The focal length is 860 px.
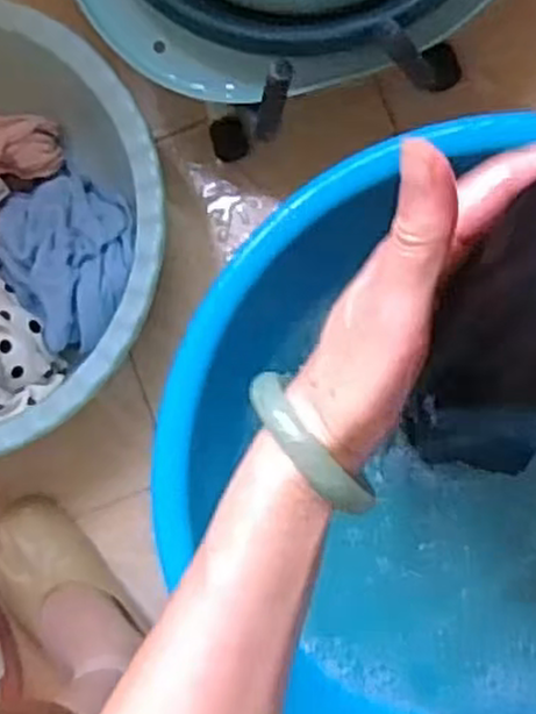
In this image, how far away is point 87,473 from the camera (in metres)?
0.783

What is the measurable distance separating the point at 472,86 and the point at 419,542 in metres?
0.412

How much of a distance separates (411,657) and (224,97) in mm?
471

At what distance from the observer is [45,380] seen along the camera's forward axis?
753mm

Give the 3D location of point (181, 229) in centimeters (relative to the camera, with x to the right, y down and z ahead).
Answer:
(-8.0, -11.7, 79.4)

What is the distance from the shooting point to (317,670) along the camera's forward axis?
0.684m

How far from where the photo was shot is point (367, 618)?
0.688m

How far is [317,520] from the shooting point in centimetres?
31.8

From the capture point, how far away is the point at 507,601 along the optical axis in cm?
66.6

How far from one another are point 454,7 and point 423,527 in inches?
15.16

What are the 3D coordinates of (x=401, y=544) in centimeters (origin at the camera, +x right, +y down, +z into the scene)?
(10.6, 15.0, 68.2)

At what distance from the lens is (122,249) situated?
732mm

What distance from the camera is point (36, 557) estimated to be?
2.442 ft

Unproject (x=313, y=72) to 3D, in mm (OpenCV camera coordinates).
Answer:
(32, -200, 610)

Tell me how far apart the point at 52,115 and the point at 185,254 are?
0.573 feet

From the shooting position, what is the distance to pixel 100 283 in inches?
28.51
